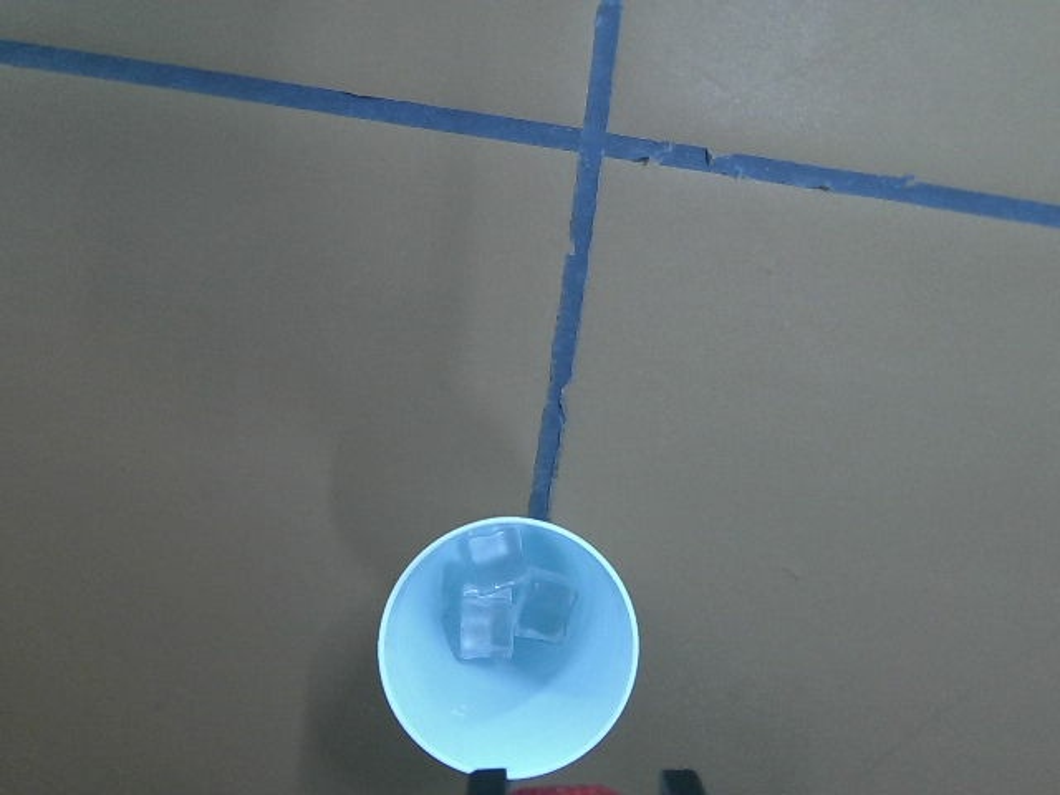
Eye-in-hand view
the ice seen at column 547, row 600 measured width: 2.2 cm
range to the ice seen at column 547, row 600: 30.3 cm
